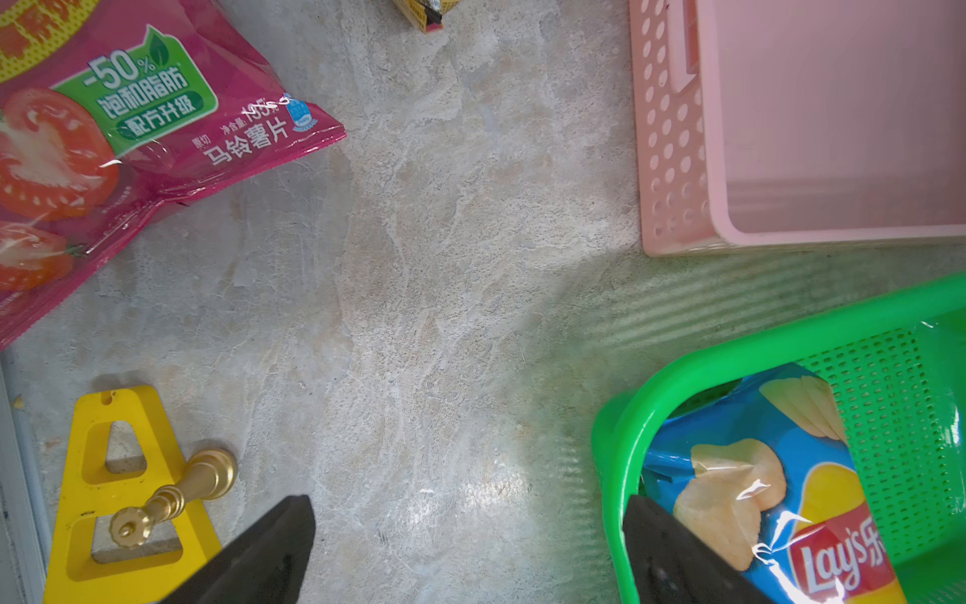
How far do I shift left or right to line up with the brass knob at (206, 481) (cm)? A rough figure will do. 16 cm to the left
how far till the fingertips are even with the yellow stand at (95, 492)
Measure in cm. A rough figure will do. 7 cm
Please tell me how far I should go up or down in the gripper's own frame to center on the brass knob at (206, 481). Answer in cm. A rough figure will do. 9 cm down
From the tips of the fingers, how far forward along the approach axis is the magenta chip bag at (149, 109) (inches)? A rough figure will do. 5 in
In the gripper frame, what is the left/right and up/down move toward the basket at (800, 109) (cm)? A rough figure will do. 26 cm to the right and 10 cm up
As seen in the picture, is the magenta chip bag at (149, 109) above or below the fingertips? above
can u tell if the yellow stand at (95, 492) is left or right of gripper left
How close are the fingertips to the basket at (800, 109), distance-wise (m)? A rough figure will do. 0.37 m
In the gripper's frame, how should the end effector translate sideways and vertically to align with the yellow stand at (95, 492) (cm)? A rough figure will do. 23 cm to the left and 9 cm down
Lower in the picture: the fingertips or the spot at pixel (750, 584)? the spot at pixel (750, 584)
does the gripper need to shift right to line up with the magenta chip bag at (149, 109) no
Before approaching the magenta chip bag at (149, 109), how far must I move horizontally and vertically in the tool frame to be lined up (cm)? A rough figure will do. 16 cm to the left and 10 cm up
